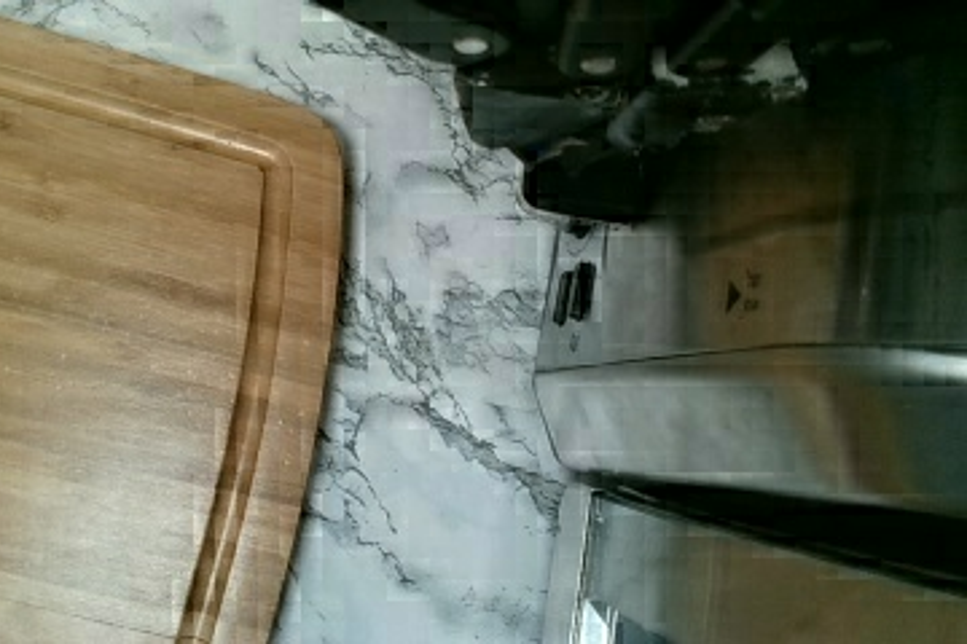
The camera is 0.279 m above the work surface.
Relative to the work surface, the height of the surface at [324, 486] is 0.000 m.
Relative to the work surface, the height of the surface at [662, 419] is 0.108 m.
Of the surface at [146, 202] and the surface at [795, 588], the surface at [795, 588] is higher.
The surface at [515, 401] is 0.000 m above the work surface.
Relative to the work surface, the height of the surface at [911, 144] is 0.167 m.
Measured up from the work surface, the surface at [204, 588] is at 0.017 m.
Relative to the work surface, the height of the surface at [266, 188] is 0.016 m.
